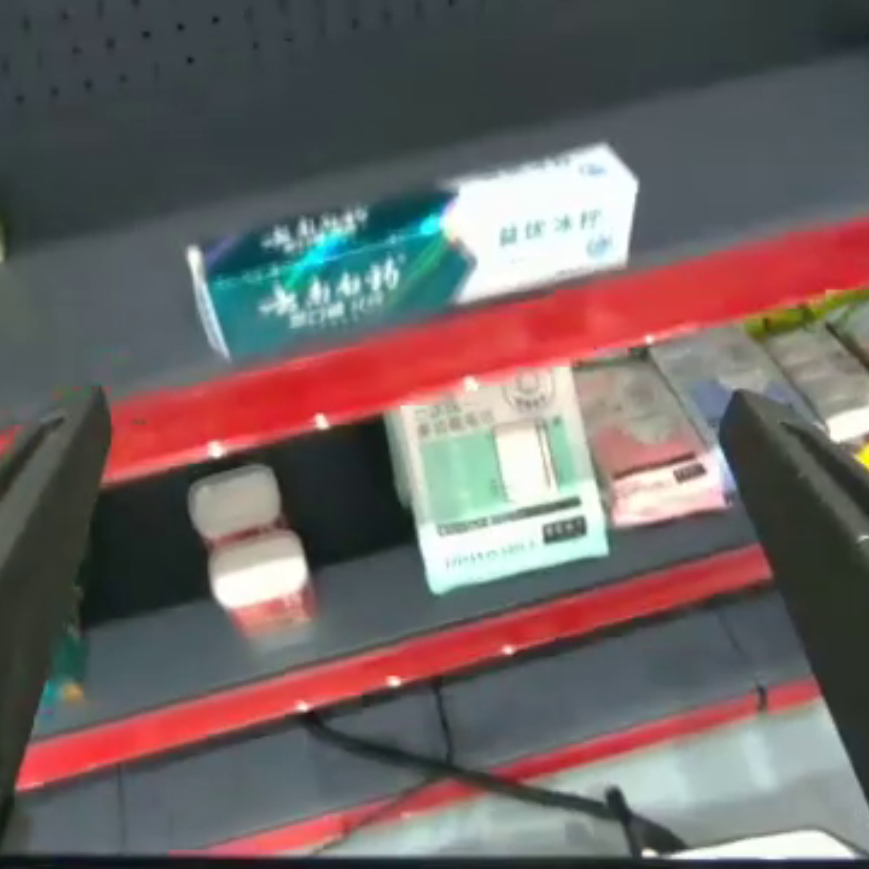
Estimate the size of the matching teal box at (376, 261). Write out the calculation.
True size ≈ 22.2 cm
Edges: (196, 308), (638, 194)
Apparent size = √((638 − 196)² + (308 − 194)²) = 456 px
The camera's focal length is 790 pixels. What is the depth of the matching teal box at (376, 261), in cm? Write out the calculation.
Distance = focal length × true size ÷ apparent size = 790 × 22.2 ÷ 456 = 38.5 cm
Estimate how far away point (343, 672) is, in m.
0.70
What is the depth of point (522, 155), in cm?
46.3
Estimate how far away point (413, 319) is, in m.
0.40
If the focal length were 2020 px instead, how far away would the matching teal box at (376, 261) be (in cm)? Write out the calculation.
Distance = focal length × true size ÷ apparent size = 2020 × 22.2 ÷ 456 = 98.3 cm
